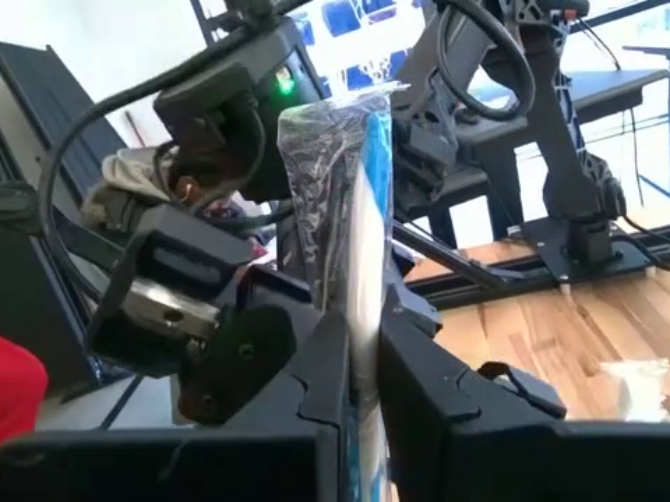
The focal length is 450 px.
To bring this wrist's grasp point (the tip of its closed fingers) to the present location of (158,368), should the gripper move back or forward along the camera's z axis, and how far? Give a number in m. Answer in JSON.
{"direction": "forward", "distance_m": 0.066}

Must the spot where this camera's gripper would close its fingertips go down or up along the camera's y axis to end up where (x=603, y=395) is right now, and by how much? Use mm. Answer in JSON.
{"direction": "down", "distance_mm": 129}

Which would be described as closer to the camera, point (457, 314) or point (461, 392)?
point (461, 392)

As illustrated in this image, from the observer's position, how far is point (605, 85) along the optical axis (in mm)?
986

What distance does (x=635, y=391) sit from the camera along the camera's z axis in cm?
44.9

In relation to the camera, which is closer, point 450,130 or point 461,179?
point 450,130

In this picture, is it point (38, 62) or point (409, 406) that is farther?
point (38, 62)

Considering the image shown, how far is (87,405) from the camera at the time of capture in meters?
2.26

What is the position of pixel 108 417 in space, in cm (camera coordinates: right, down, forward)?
(-108.2, 79.5, 210.4)

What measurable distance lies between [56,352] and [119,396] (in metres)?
0.47

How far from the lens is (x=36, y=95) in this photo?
197.2cm

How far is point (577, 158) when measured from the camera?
0.55 m

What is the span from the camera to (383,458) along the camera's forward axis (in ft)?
0.33

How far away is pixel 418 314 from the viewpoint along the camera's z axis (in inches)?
6.97

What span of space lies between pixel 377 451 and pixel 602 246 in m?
0.64

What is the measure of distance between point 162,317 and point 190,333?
12 mm

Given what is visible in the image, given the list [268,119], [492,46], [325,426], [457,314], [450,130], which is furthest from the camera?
[457,314]

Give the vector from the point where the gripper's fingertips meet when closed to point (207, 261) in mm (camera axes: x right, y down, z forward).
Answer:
(-53, -15, 51)

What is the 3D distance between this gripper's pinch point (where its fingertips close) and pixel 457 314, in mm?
579

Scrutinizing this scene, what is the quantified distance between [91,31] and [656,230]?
9.398 feet

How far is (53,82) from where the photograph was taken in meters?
2.16

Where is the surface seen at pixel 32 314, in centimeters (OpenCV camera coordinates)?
(-157.8, 33.1, 228.8)

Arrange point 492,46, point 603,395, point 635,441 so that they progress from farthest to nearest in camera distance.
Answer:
1. point 603,395
2. point 492,46
3. point 635,441

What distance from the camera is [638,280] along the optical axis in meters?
0.60

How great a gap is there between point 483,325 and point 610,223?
0.25 meters

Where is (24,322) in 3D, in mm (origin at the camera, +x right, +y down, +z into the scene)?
(-1629, 376, 2296)

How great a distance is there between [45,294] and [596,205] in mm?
2504
